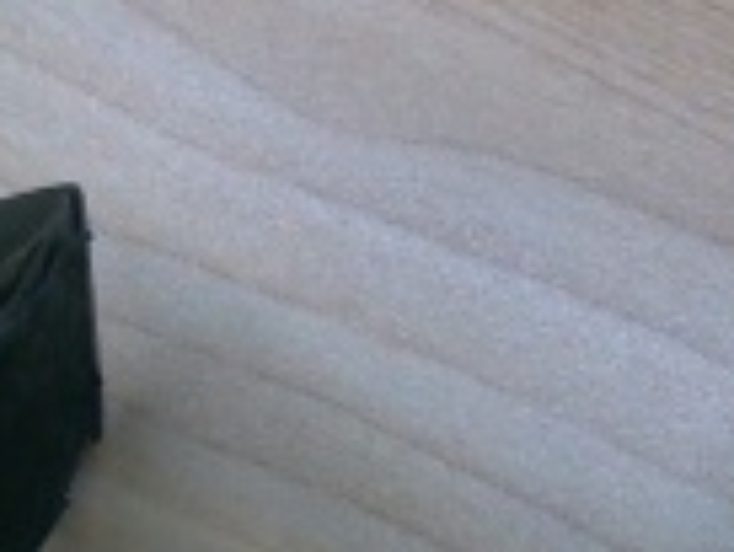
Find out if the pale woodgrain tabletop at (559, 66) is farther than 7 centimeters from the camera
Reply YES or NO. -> YES
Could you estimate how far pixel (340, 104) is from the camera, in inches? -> It's 5 inches away.
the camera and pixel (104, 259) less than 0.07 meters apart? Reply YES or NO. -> NO
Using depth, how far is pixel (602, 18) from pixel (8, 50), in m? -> About 0.06 meters, straight-line.
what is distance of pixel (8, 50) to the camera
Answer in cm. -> I'd say 13 centimeters.
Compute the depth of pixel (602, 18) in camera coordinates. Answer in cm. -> That's 13 centimeters.
